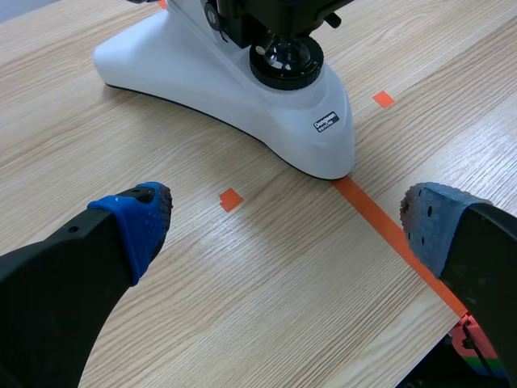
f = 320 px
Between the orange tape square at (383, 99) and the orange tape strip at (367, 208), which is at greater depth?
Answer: orange tape square
